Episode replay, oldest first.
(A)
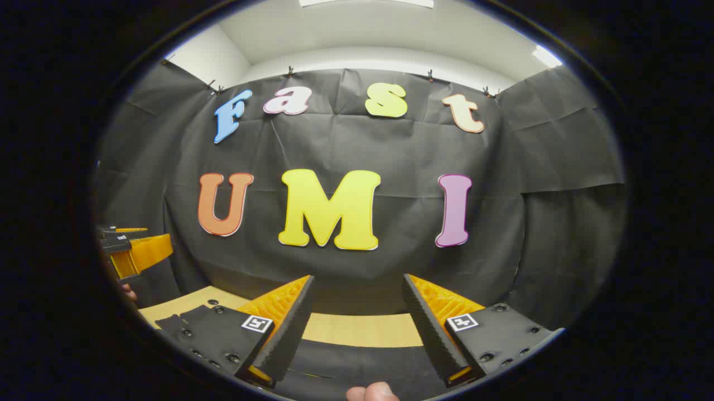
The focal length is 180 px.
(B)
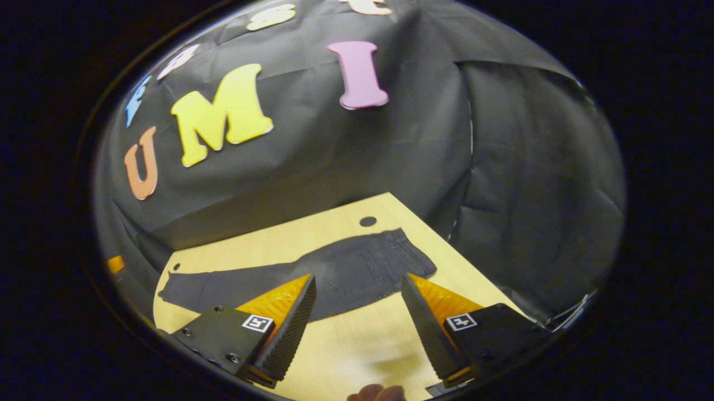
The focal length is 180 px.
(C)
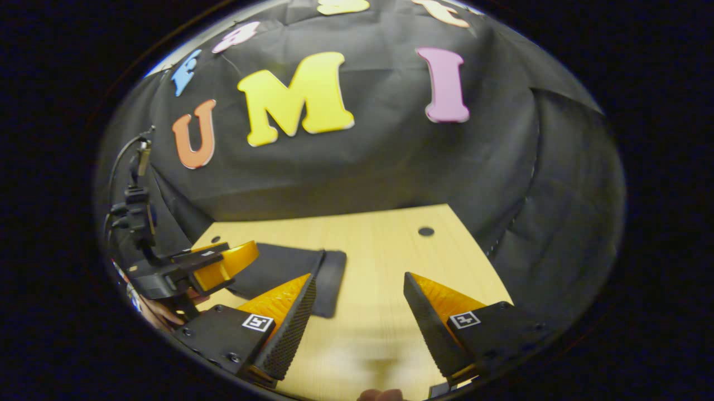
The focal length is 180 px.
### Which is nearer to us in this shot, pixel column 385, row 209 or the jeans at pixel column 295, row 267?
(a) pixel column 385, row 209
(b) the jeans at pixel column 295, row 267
b

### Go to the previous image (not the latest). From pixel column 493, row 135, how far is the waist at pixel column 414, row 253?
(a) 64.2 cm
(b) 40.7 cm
a

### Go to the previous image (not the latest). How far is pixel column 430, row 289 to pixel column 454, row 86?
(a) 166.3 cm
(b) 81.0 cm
b

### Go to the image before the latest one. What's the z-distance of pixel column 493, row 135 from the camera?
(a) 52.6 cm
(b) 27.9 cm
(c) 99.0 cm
a

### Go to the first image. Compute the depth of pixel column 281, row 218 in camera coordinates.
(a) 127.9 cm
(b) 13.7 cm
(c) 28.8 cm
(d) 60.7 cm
d

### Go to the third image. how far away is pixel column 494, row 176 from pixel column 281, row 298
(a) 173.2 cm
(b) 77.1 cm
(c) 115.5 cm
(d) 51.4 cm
b

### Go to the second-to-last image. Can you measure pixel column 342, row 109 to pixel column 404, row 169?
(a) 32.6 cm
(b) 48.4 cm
a

